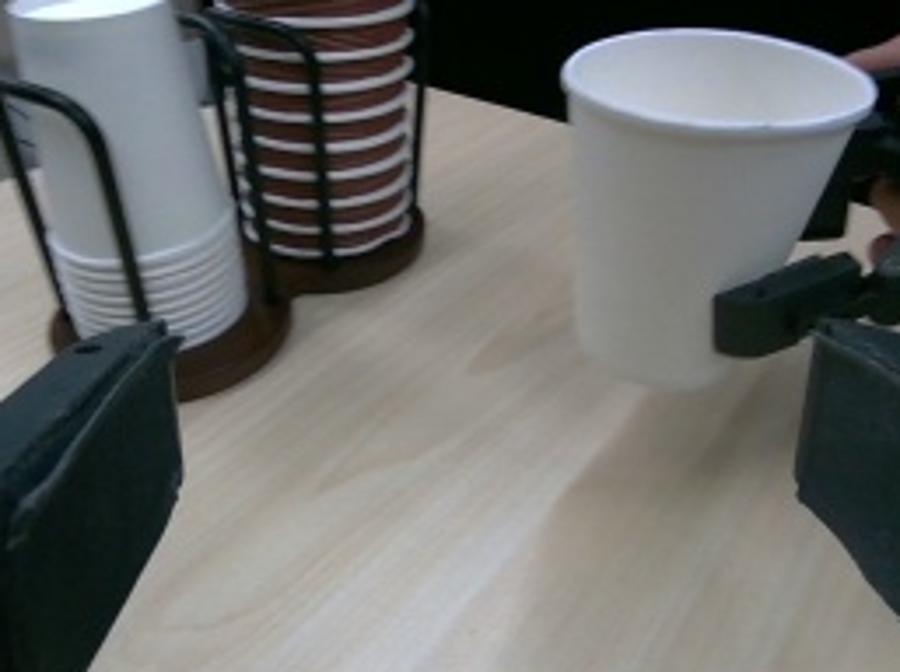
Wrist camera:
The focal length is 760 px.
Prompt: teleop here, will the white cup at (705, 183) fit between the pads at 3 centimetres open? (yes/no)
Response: No

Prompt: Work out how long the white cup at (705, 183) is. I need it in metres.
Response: 0.105 metres or so.

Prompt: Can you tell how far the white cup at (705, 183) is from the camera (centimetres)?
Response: Around 19.1 centimetres.

